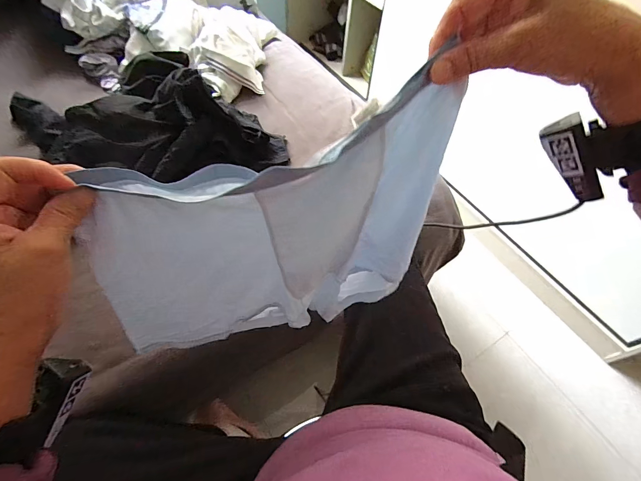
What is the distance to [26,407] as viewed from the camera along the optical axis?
0.221 m

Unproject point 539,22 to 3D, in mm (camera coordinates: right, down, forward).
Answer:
(139, -138, 207)

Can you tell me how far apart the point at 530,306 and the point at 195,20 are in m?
1.429

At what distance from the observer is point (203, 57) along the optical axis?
875 mm

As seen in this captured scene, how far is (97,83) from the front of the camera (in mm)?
935

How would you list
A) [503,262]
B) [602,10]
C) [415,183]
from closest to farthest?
[602,10] < [415,183] < [503,262]

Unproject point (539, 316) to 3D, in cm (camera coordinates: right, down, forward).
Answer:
(77.2, 26.9, 115.0)

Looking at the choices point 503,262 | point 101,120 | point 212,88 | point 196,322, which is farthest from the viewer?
point 503,262

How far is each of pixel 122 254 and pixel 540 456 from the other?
1.172 meters

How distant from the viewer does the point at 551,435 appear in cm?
93.4

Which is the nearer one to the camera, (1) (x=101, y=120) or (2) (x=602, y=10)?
(2) (x=602, y=10)

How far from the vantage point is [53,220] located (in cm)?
22.4

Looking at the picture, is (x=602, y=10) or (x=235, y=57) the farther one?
(x=235, y=57)

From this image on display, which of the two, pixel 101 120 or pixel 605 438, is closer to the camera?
pixel 101 120

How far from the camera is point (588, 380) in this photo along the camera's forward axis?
1.037 meters

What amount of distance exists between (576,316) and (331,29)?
180.9cm

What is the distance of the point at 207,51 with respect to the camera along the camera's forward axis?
0.869 meters

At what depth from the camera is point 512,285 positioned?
120.2 cm

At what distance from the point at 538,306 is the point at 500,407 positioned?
38.7 centimetres

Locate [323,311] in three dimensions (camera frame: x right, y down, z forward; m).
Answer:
(0.004, 0.095, 0.434)

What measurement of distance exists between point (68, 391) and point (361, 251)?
0.291m

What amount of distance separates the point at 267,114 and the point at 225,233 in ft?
2.064

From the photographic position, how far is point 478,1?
0.728 feet
